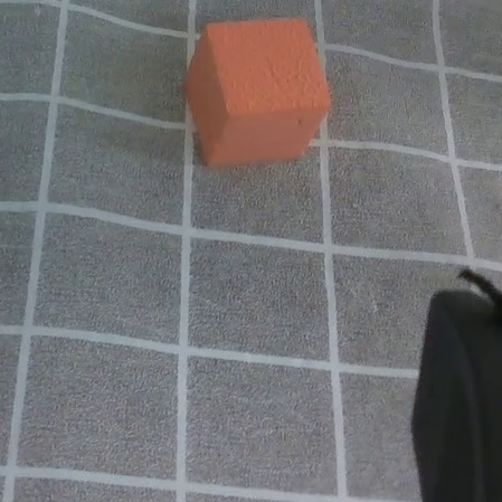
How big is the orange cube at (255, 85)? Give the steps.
Real span ≈ 4.8 cm
Endpoints: (250, 20), (263, 162)
Span in the image = √((263 - 250)² + (162 - 20)²) = 143 px
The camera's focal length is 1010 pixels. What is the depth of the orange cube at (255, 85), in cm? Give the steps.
Distance = focal length × real span / span in the image = 1010 × 4.8 / 143 = 33.9 cm
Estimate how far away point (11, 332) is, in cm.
29.9
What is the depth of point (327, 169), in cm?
34.7
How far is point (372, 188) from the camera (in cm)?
34.5
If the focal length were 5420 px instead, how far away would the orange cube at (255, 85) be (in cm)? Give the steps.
Distance = focal length × real span / span in the image = 5420 × 4.8 / 143 = 181.9 cm
